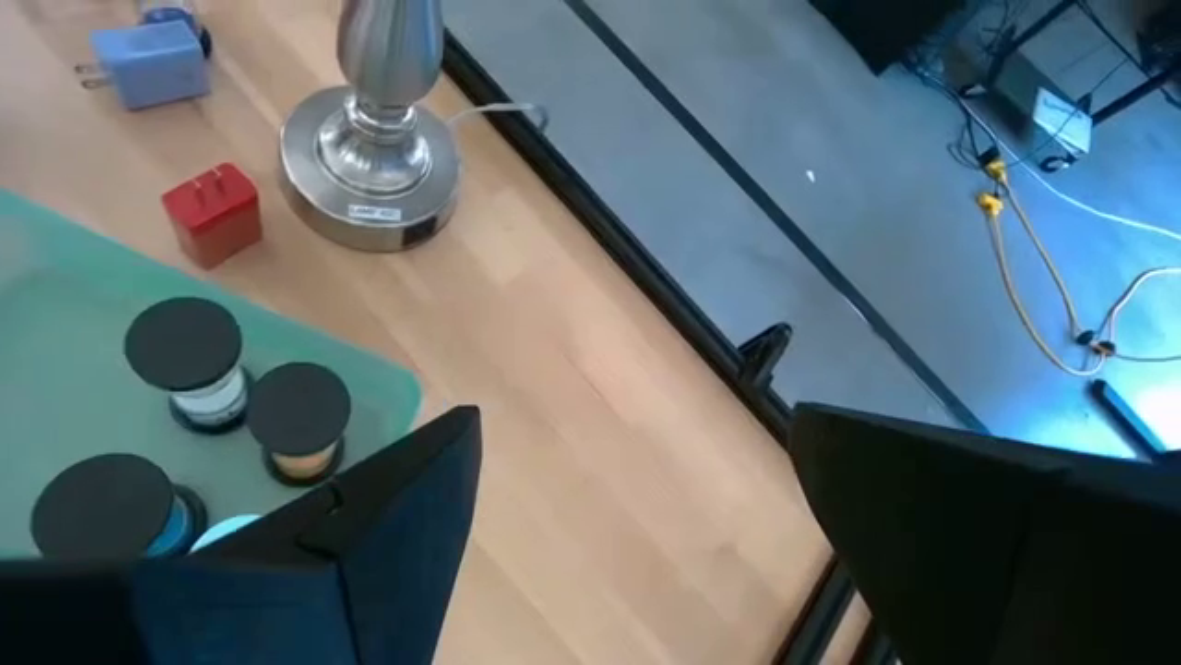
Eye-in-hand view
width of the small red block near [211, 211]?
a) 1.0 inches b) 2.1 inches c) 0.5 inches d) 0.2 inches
b
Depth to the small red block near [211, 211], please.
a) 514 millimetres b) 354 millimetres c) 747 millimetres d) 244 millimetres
b
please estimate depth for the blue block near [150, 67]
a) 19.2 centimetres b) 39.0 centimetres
b
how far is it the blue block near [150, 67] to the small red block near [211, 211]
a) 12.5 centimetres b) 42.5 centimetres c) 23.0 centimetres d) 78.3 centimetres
a
